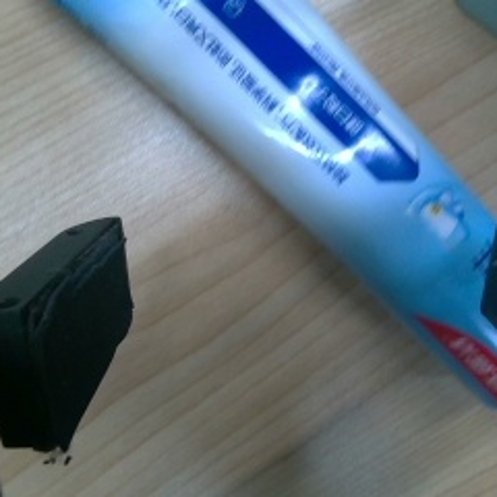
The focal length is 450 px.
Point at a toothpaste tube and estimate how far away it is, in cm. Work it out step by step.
Pixel: (251, 65)
Opposite edges: (307, 227), (407, 120)
Apparent span = √((407 - 307)² + (227 - 120)²) = 146 px
Actual span ≈ 3.7 cm
Depth = focal length × actual span / apparent span = 450 × 3.7 / 146 = 11.4 cm
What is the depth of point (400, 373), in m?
0.146
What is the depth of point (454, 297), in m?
0.111
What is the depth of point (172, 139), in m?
0.133
